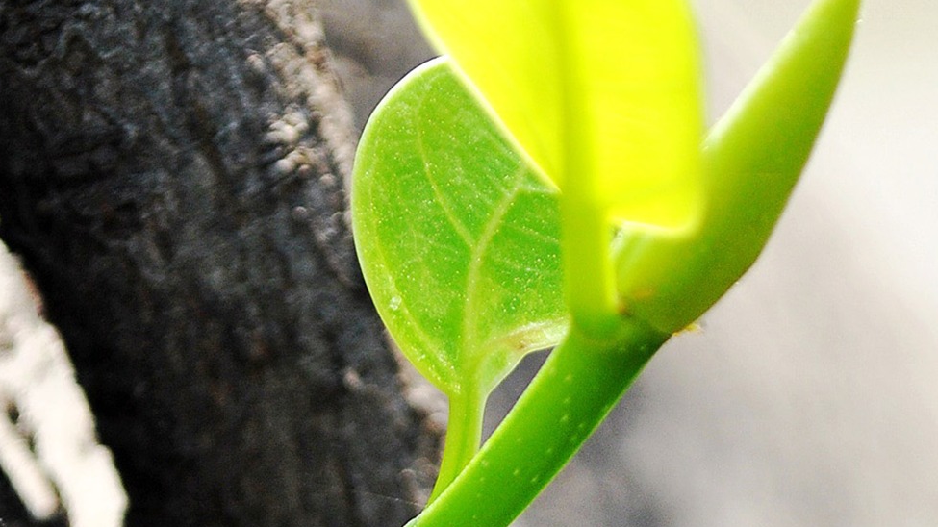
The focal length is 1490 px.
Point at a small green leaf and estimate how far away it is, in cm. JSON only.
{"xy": [457, 237], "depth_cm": 9.4}
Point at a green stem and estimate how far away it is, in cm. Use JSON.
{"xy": [455, 513], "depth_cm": 8.3}
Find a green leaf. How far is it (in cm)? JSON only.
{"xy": [751, 163], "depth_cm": 7.0}
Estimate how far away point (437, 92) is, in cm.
9.4
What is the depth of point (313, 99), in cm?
12.2
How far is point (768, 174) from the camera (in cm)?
7.0
